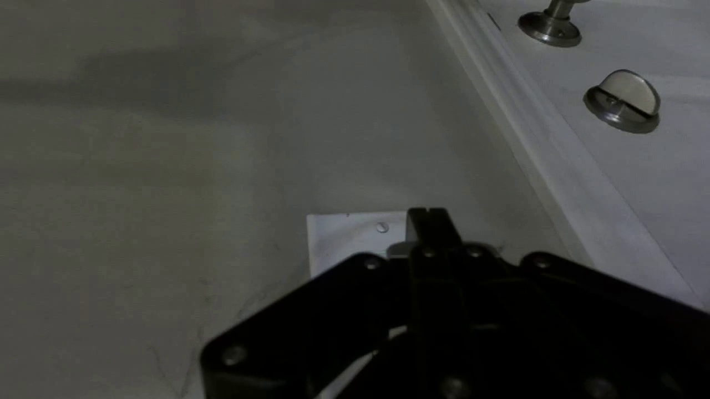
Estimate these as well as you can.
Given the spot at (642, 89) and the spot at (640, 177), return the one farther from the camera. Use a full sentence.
Comparing how far the spot at (642, 89) and the spot at (640, 177) are from the camera, the farther is the spot at (642, 89).

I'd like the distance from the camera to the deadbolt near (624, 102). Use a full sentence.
The camera's distance to the deadbolt near (624, 102) comes out to 34.7cm.

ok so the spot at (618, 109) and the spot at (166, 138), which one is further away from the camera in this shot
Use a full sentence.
Of the spot at (618, 109) and the spot at (166, 138), the camera is farther from the spot at (618, 109).

